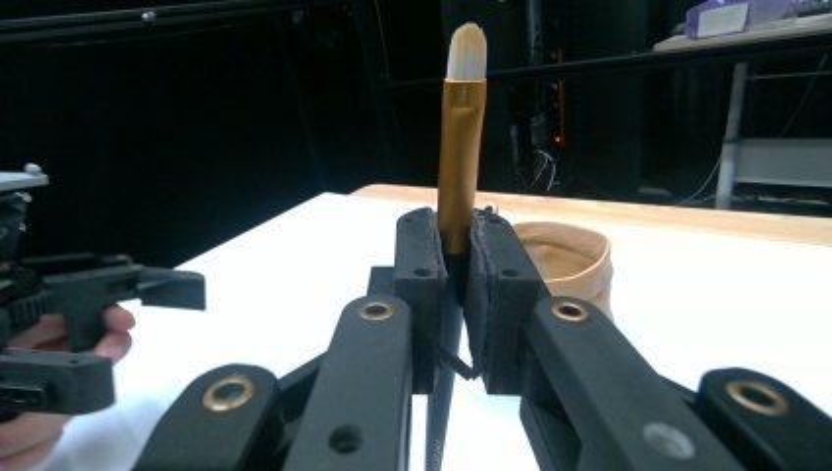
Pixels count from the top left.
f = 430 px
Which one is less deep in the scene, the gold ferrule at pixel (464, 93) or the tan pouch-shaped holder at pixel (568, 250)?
gold ferrule
